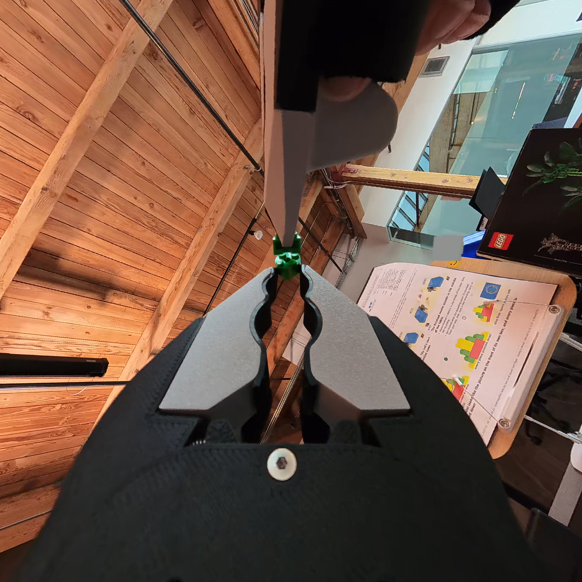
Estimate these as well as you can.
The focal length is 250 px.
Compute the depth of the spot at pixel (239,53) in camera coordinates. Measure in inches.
From where the picture was taken, the spot at pixel (239,53) is about 95.3in away.
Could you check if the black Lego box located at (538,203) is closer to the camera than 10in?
no
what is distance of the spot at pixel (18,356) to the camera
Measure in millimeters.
In camera coordinates, the spot at pixel (18,356) has a depth of 1639mm.
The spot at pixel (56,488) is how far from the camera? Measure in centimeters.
The spot at pixel (56,488) sits 246.9cm from the camera.
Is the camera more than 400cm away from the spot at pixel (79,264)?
no
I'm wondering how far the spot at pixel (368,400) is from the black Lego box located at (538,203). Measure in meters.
Measured point to point, the black Lego box located at (538,203) and the spot at pixel (368,400) are 0.492m apart.
